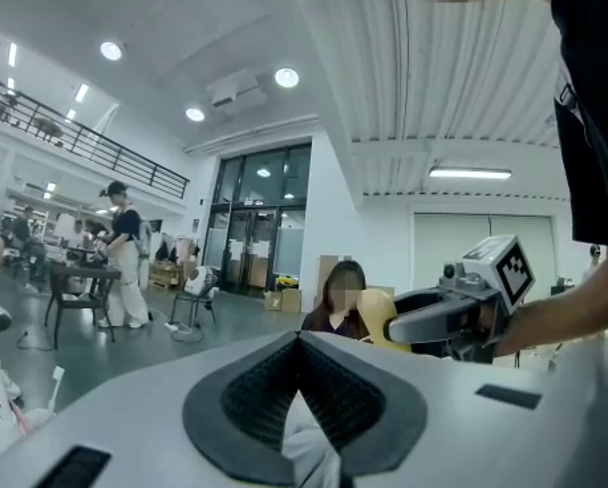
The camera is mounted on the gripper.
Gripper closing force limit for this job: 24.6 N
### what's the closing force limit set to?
24.6 N

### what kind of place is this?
A large indoor workshop or open workspace

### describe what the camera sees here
A wide-angle gripper view with dark jaws in front, another gripper with a black-and-white marker held by someone's arm on the right, a seated person behind it, and a large white hall with more people in the background.

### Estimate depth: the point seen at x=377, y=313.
0.20m

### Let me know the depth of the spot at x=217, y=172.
6.27m

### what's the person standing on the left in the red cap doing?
The cap is black, not red; they're standing by a dark chair.

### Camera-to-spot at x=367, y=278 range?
4.11m

